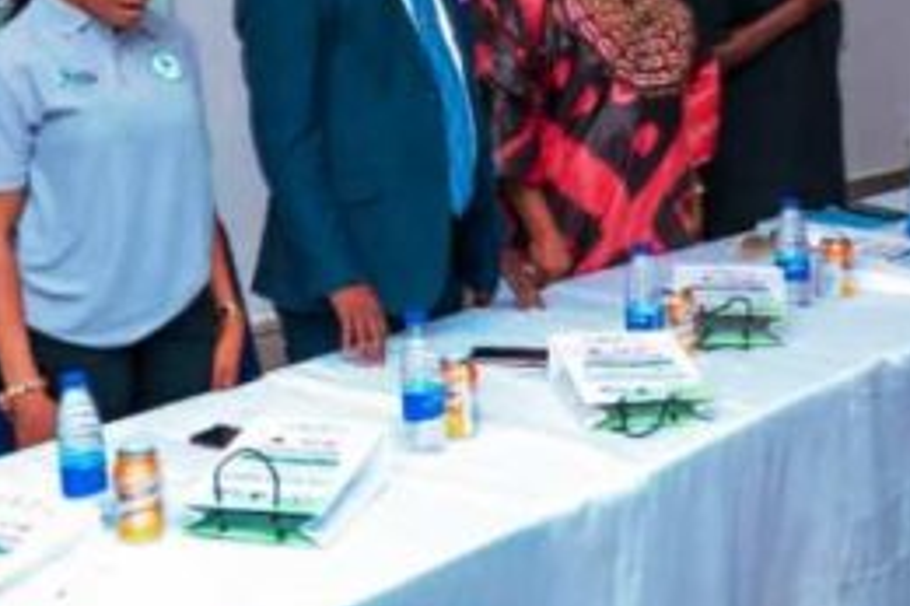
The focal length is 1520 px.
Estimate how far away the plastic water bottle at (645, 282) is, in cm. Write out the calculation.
Endpoints: (645, 244), (645, 331)
Real size ~ 11.9 cm
Size in the image = 331 - 244 = 87 px
Depth = focal length * real size / size in the image = 1520 * 11.9 / 87 = 207.9 cm
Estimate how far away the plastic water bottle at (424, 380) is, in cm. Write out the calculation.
Endpoints: (419, 325), (423, 449)
Real size ~ 13.8 cm
Size in the image = sqrt((423 - 419)**2 + (449 - 325)**2) = 124 px
Depth = focal length * real size / size in the image = 1520 * 13.8 / 124 = 169.2 cm
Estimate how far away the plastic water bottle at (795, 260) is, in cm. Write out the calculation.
Endpoints: (790, 201), (798, 306)
Real size ~ 15.9 cm
Size in the image = sqrt((798 - 790)**2 + (306 - 201)**2) = 105 px
Depth = focal length * real size / size in the image = 1520 * 15.9 / 105 = 230.2 cm
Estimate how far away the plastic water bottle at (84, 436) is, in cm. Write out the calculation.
Endpoints: (75, 370), (85, 501)
Real size ~ 13.3 cm
Size in the image = sqrt((85 - 75)**2 + (501 - 370)**2) = 131 px
Depth = focal length * real size / size in the image = 1520 * 13.3 / 131 = 154.3 cm
